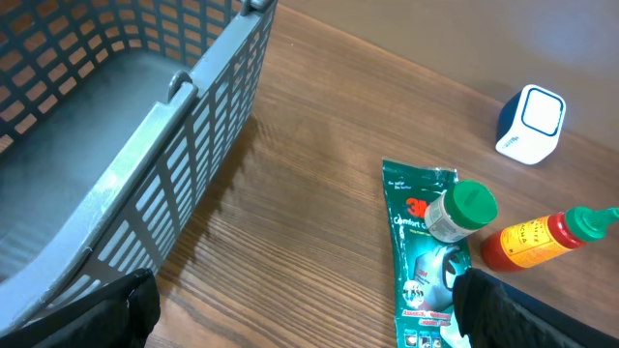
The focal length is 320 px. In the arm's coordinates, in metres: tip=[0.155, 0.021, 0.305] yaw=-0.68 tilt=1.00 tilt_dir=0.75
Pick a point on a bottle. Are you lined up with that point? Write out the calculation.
Bottle: at (532, 242)
Where the gripper would land if lowered straight down: (249, 337)
Offset right in the image ≈ 0.349 m
Offset up in the image ≈ 0.111 m
Image right, in the arm's axes = (cos(yaw), sin(yaw)) = (cos(-0.68), sin(-0.68)) = (0.778, -0.629)
Image up, in the arm's axes = (-sin(yaw), cos(yaw)) = (0.629, 0.778)
Move = offset right * image right + offset up * image up = 0.349 * (0.778, -0.629) + 0.111 * (0.629, 0.778) = (0.341, -0.133) m
New position = tip + move = (0.155, 0.021) + (0.341, -0.133) = (0.496, -0.112) m
Length of the move = sqrt(0.341^2 + (-0.133)^2) = 0.366 m
Lined up (within 0.02 m)? 0.366 >= 0.02, so no
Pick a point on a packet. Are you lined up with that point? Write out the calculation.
Packet: at (430, 261)
Where the gripper would land if lowered straight down: (249, 337)
Offset right in the image ≈ 0.246 m
Offset up in the image ≈ 0.100 m
Image right, in the arm's axes = (cos(yaw), sin(yaw)) = (cos(-0.68), sin(-0.68)) = (0.778, -0.629)
Image up, in the arm's axes = (-sin(yaw), cos(yaw)) = (0.629, 0.778)
Move = offset right * image right + offset up * image up = 0.246 * (0.778, -0.629) + 0.100 * (0.629, 0.778) = (0.254, -0.077) m
New position = tip + move = (0.155, 0.021) + (0.254, -0.077) = (0.409, -0.056) m
Length of the move = sqrt(0.254^2 + (-0.077)^2) = 0.265 m
Lined up (within 0.02 m)? 0.265 >= 0.02, so no
